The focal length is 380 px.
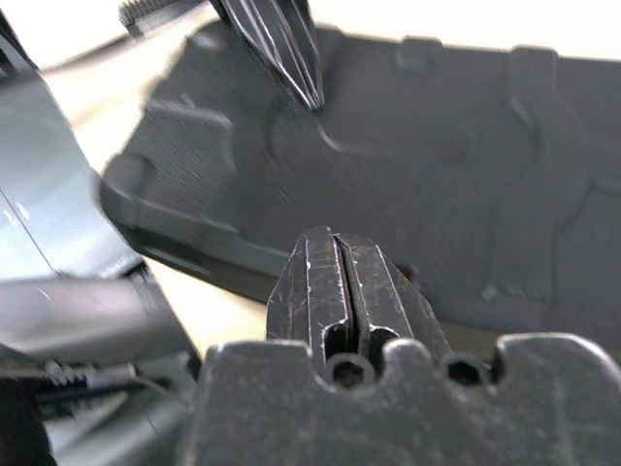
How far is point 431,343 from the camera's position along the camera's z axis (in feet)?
0.199

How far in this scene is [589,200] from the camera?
12.8 cm

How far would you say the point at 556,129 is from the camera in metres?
0.144

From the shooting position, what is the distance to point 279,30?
0.158 metres

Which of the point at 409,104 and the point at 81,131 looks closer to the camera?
the point at 409,104

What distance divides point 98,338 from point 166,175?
1.027 ft

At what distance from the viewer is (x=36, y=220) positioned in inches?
46.00

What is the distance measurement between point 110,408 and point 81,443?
0.083 meters

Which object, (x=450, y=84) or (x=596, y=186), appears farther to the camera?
(x=450, y=84)

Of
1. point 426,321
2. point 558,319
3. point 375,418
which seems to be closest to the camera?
point 375,418

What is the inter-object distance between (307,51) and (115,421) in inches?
32.58

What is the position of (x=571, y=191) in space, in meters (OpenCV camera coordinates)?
(0.090, -0.013, 0.130)

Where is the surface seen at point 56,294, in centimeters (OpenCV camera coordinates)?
(-24.9, 6.4, 37.8)

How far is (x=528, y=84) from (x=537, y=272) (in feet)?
0.273

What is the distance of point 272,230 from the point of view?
0.439 ft

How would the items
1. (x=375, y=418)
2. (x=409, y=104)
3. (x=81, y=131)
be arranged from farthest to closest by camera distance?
(x=81, y=131)
(x=409, y=104)
(x=375, y=418)

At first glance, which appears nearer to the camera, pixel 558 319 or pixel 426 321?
pixel 426 321

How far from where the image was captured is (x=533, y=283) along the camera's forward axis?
0.117 metres

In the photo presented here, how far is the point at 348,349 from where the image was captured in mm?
65

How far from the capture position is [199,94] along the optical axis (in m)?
0.170

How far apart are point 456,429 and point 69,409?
0.868 metres

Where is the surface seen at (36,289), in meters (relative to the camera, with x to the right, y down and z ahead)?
(-0.265, 0.059, 0.372)

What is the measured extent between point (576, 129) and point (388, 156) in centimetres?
7.0
